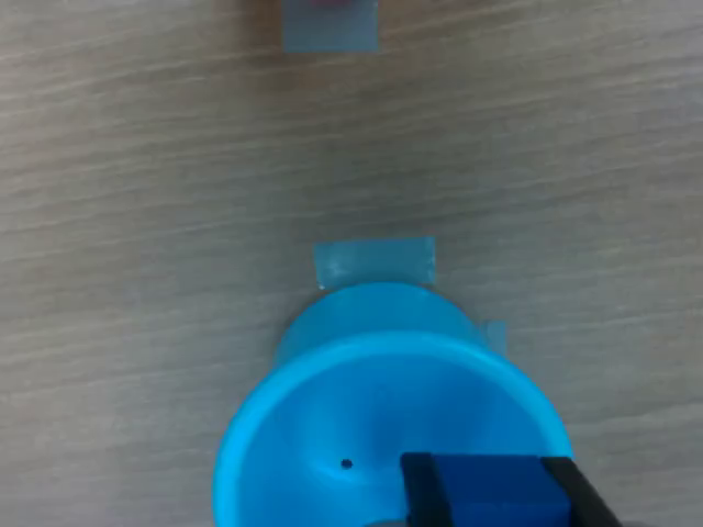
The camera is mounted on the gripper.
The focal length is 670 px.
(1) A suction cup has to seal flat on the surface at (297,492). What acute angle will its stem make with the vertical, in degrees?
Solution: 83
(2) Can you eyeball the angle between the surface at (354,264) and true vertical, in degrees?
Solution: 88
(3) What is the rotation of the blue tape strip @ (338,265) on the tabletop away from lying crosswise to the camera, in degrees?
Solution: 4
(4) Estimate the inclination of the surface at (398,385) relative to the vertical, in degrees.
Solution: 86
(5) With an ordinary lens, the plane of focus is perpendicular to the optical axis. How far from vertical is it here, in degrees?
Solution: 74
